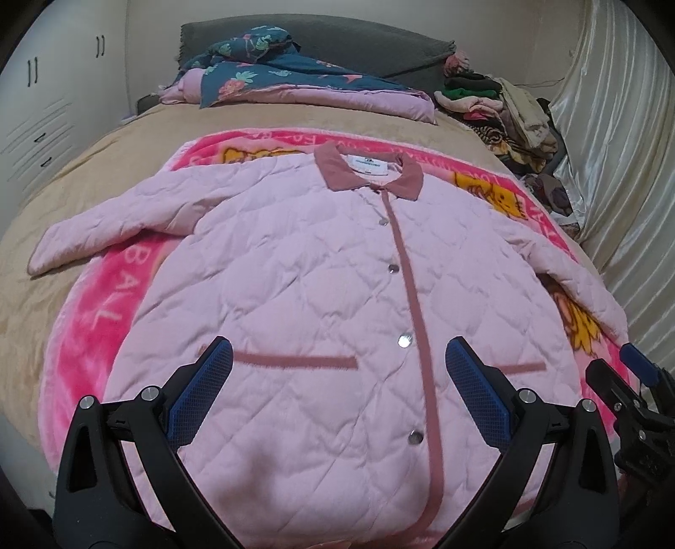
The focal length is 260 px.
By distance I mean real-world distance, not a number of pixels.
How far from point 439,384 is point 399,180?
38.1cm

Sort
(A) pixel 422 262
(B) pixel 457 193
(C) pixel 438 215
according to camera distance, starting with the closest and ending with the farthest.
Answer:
(A) pixel 422 262 < (C) pixel 438 215 < (B) pixel 457 193

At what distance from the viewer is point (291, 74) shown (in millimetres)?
1013

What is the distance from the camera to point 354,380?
205mm

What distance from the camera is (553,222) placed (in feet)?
1.859

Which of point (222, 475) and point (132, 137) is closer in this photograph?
point (222, 475)

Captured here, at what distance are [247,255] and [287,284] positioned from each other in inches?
2.58

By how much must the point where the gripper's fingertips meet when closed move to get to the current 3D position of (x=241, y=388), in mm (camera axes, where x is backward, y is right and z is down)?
(-55, -78, 63)

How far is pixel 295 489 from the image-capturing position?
5.41 inches

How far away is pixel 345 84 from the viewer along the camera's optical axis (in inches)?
41.92

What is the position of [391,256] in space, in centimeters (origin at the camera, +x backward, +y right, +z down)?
(-32.6, 6.9, -1.6)

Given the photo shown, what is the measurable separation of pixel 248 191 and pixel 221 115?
78.3 centimetres

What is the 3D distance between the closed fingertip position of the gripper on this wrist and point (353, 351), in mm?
104

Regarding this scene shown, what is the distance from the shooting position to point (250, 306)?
245 millimetres

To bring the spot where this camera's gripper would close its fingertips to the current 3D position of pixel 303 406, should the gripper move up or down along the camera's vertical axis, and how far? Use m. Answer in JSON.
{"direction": "down", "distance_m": 0.074}

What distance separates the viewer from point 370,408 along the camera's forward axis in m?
0.191

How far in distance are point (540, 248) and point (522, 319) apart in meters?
0.172

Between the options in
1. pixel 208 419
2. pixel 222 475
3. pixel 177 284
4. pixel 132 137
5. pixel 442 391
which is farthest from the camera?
pixel 132 137

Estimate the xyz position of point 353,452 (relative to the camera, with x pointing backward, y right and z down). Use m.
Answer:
(-0.166, 0.013, 0.143)

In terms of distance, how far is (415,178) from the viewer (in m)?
0.485

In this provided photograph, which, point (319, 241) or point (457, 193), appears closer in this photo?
point (319, 241)

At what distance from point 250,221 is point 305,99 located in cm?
99.2

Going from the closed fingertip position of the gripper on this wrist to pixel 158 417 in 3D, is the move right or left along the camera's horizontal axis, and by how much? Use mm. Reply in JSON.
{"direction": "left", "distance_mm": 54}

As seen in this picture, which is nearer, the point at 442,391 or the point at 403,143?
the point at 442,391

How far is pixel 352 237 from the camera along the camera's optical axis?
34.3cm

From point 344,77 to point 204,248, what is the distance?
4.136 feet

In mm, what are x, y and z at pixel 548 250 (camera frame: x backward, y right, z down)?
(-357, 384, -34)
